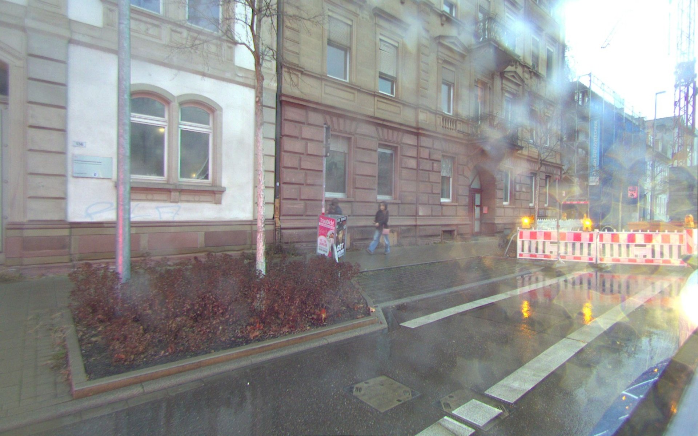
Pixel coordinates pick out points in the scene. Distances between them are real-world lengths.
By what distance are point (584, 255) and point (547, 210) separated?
12056 mm

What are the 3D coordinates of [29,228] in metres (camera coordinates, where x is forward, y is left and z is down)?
(6.73, 5.87, 0.27)

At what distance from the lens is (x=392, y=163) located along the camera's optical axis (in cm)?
1336

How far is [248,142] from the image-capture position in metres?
9.58

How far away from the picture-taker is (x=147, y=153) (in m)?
8.22

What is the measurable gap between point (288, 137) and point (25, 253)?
6.21 meters

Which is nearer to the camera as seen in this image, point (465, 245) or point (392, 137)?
point (392, 137)

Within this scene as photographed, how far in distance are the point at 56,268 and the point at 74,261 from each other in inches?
11.8

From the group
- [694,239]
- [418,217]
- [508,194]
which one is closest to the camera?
[694,239]

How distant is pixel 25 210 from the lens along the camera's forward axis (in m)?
6.75

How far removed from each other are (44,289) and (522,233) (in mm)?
12021

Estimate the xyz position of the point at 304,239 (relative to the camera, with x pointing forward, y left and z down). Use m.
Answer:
(10.52, 1.17, 0.71)

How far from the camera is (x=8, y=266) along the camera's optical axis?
6583 mm

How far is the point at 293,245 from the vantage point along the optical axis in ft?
33.6

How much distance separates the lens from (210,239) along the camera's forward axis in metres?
8.91

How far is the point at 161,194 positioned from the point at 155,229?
768mm

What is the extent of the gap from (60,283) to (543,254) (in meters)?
12.3

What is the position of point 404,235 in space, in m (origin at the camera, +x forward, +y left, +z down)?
(13.37, -2.21, 0.78)

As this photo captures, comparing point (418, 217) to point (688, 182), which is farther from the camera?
point (688, 182)

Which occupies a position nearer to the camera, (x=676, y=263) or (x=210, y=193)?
(x=210, y=193)

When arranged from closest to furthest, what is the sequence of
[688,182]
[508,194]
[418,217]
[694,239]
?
[694,239] → [418,217] → [508,194] → [688,182]

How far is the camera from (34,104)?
675cm

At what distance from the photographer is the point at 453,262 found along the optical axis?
10363 millimetres
